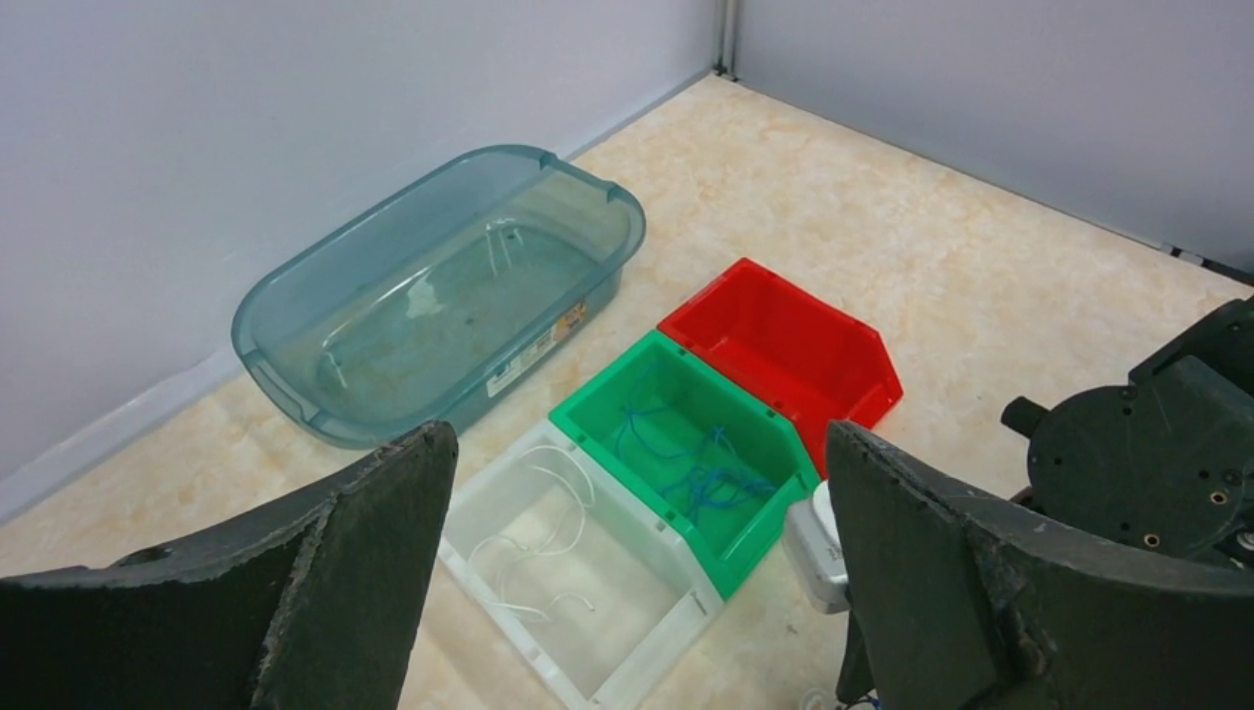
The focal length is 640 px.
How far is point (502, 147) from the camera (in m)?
0.703
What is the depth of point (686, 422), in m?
0.564
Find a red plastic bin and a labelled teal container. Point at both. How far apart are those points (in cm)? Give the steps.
Red plastic bin: pixel (785, 346), depth ≈ 59.2 cm
Labelled teal container: pixel (394, 329), depth ≈ 65.4 cm
Offset across the image ≈ 38.7 cm
Depth offset = 65.4 - 59.2 = 6.2 cm
Total distance = √(offset across the image² + depth offset²) = √(38.7² + 6.2²) = 39.2 cm
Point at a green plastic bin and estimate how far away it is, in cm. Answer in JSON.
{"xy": [642, 417], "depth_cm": 56.9}
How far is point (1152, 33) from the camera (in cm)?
63.7
